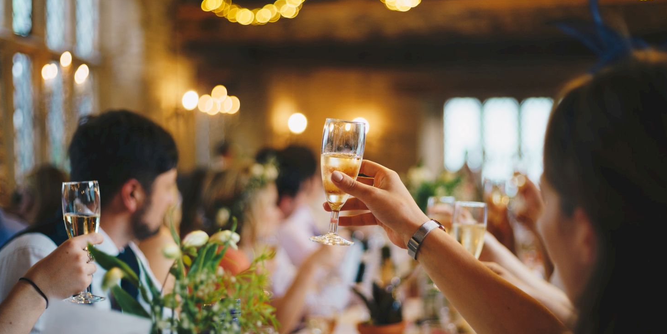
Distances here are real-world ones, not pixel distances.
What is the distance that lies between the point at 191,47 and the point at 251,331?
8409 mm

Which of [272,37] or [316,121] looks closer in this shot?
[272,37]

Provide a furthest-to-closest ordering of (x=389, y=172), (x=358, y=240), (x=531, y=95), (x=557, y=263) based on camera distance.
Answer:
(x=531, y=95), (x=358, y=240), (x=389, y=172), (x=557, y=263)

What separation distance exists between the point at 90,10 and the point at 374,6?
149 inches

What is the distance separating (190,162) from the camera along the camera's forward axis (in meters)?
9.25

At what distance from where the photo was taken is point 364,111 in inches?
411

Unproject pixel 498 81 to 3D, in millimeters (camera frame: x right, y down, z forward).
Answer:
(2912, -1505, 9910)

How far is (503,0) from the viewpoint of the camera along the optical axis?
7595 millimetres

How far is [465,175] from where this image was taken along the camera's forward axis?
463 centimetres

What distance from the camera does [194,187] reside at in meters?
3.20

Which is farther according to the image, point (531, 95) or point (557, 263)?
point (531, 95)

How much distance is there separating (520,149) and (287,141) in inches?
166

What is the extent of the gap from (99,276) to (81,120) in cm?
60

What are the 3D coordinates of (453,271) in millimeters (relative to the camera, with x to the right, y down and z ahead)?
(252, 220, 1180)

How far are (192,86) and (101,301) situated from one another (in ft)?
27.8

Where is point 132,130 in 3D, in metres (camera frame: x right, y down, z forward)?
(-0.66, -0.12, 1.87)

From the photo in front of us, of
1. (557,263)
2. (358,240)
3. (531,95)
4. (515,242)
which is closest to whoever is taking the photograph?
(557,263)

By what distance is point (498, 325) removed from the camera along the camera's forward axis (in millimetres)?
1138

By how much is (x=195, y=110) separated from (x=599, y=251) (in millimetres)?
9032

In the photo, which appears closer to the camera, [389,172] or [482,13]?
[389,172]

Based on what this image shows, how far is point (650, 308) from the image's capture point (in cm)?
86

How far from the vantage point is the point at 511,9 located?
24.9 feet

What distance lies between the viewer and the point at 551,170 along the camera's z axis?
0.93m
